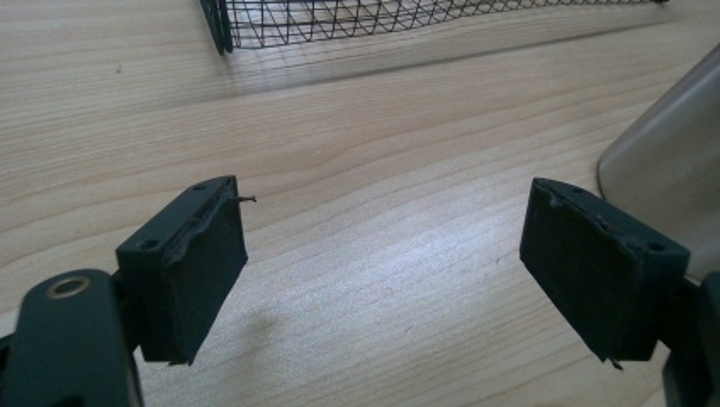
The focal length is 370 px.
Operator: Point (540,139): more than 36 centimeters from the lens or not?
Robot: No.
Operator: Give me the direct distance from point (321,43) to point (646,173). Use a full sentence.
Robot: The Euclidean distance from point (321,43) to point (646,173) measures 18.6 centimeters.
Operator: Looking at this photo, what's the depth of point (401,160)? Use a full sentence.
Robot: Measured from the camera, point (401,160) is 18.6 centimeters away.
